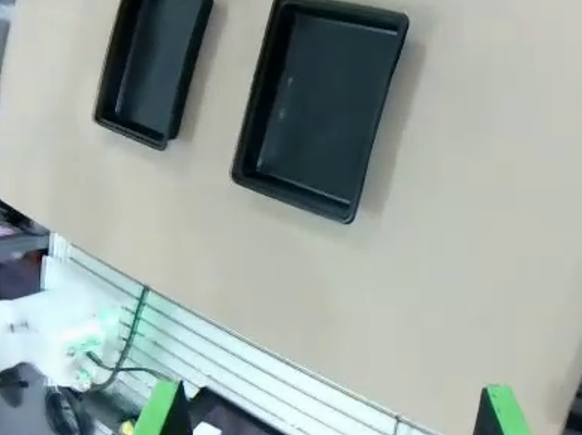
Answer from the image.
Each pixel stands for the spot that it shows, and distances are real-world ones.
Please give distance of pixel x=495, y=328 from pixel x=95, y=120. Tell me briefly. It's about 51.6cm.
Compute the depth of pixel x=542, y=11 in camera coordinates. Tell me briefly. Roughly 38.6cm.
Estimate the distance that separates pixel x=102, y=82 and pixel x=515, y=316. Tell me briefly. Close to 53.5cm.
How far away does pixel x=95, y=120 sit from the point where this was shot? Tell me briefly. I'd estimate 63.5cm.
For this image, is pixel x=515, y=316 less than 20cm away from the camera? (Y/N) N
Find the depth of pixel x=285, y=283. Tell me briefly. 54.1cm, roughly.
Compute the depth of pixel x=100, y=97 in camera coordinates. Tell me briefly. 63.1cm.
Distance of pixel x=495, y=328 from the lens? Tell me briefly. It's about 42.9cm away.
